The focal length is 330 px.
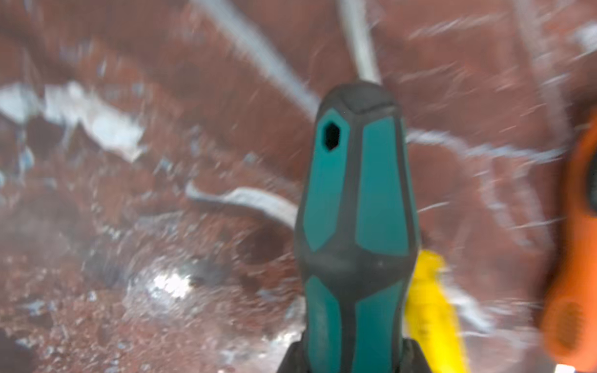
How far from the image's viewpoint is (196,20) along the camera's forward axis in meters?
0.114

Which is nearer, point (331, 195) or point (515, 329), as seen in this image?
point (331, 195)

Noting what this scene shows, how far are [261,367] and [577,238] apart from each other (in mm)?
125

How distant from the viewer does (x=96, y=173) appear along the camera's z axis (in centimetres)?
12.2

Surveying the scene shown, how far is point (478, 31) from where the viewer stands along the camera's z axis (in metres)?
0.110

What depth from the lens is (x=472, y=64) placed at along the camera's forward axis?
0.111 meters

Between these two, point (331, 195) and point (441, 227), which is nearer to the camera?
point (331, 195)

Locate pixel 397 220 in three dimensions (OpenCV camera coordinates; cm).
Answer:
(2.1, 0.7, 6.6)

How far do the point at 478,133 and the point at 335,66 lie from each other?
0.059m

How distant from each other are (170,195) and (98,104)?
1.38 inches

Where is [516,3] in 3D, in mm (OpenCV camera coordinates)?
(81, -64, 108)

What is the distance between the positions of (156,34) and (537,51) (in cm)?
13.6

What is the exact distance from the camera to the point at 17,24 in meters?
0.117

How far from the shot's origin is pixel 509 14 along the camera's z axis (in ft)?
0.355

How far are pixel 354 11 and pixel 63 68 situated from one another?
9.6 cm

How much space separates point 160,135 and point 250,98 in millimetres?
32

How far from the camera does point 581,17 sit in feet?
0.351

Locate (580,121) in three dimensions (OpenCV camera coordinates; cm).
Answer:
(11.2, -2.4, 11.2)

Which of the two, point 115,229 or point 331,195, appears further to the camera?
point 115,229

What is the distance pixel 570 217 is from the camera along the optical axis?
0.109 meters

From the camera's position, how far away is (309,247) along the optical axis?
0.070 m
